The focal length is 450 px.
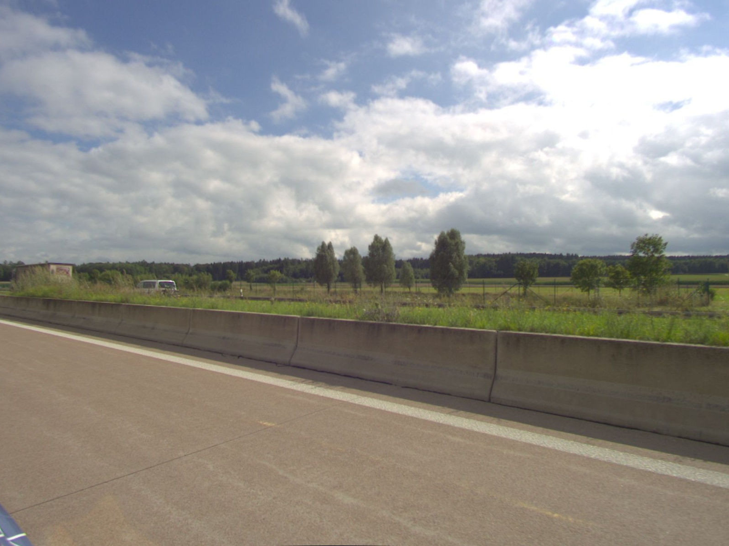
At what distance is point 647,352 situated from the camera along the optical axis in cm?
467

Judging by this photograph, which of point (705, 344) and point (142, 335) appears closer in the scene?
point (705, 344)

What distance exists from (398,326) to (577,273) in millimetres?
59384

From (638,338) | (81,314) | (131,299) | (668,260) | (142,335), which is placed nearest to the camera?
(638,338)

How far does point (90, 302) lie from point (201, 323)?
6.79 metres

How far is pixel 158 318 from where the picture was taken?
10701 mm

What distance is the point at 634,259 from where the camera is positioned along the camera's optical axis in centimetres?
4706

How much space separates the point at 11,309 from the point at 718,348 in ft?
76.7

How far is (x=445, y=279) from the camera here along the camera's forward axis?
3068 inches

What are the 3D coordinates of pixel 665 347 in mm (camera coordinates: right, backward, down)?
(2882, -4530, 693)

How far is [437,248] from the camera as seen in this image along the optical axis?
80188mm

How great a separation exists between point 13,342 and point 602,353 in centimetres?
1244

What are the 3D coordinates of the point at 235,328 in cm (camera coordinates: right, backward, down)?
(-255, -882, 106)

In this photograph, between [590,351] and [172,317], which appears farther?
[172,317]

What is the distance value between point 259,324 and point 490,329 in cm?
428

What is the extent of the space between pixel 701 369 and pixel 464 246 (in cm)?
7742

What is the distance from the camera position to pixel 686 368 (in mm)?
4462

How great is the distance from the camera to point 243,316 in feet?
28.2

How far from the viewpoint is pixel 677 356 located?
4477 millimetres

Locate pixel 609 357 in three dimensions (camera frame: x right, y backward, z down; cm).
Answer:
(253, -485, 85)

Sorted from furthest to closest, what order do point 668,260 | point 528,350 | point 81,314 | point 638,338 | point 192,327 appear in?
point 668,260
point 81,314
point 192,327
point 528,350
point 638,338

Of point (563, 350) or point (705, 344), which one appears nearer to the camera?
point (705, 344)

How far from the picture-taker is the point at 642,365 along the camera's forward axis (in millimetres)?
4636
